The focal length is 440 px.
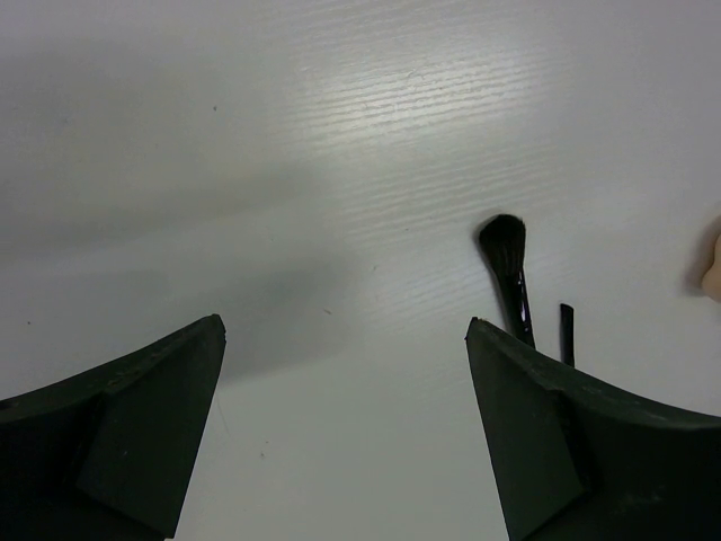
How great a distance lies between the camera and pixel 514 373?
104mm

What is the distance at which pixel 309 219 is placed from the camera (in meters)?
0.21

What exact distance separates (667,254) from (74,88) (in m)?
0.32

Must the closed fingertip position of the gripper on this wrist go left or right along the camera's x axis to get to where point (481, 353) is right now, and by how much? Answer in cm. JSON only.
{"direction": "right", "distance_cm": 4.2}

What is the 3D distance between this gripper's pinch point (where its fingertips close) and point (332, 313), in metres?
0.08

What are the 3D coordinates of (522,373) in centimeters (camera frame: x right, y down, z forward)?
(3.5, 2.3, 9.9)

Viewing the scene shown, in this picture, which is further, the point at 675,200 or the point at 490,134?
the point at 675,200

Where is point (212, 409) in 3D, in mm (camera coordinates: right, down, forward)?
(-80, 73, 230)

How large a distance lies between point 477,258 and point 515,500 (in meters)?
0.15

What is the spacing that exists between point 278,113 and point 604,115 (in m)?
0.17

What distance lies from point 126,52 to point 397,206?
0.428ft

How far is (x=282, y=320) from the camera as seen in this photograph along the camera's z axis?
22.3cm

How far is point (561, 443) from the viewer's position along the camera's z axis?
80 millimetres

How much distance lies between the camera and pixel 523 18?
0.20 metres

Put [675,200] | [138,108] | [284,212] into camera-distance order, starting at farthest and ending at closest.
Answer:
[675,200] → [284,212] → [138,108]

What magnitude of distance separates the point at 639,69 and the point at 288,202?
0.634ft

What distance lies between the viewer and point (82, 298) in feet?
0.64

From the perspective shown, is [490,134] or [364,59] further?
[490,134]

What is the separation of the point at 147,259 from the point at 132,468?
126 millimetres

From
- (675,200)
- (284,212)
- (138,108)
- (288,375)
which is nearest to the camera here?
(138,108)

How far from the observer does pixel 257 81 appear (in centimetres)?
18.5

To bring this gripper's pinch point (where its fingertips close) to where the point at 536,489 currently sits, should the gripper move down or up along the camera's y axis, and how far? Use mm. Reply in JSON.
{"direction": "down", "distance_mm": 27}

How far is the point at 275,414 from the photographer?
0.789 feet

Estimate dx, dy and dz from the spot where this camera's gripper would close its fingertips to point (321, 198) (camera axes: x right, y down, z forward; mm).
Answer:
(-14, -52, 59)

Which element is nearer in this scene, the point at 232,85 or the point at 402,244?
the point at 232,85

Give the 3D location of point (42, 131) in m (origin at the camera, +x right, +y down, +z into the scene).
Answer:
(-0.127, -0.055, 0.172)

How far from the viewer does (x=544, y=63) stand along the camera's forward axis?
0.700 feet
